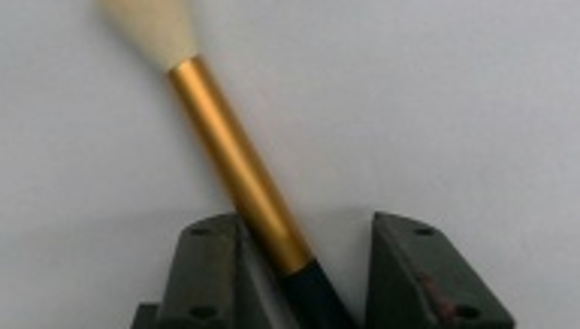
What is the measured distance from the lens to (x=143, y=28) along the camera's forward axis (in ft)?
0.34

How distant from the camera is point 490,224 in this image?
11.0 cm

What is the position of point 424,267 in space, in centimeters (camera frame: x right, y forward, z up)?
(1.6, 8.0, -1.3)

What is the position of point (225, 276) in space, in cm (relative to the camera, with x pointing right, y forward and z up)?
(-0.8, 7.7, -1.3)

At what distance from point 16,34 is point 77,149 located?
2.0cm

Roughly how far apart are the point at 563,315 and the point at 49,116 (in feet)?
0.30

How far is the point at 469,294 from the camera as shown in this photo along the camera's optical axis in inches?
2.91

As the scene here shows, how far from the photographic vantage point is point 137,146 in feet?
0.34

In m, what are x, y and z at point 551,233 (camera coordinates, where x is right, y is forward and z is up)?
(0.043, 0.111, -0.012)

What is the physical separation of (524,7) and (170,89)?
5.7cm

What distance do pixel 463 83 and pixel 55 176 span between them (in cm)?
6.7

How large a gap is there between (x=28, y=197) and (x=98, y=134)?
1.6 cm

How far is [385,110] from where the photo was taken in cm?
10.8

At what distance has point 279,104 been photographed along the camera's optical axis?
0.11 m

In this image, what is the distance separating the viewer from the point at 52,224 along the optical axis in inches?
4.13

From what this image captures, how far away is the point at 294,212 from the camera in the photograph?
108mm

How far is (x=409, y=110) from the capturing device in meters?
0.11
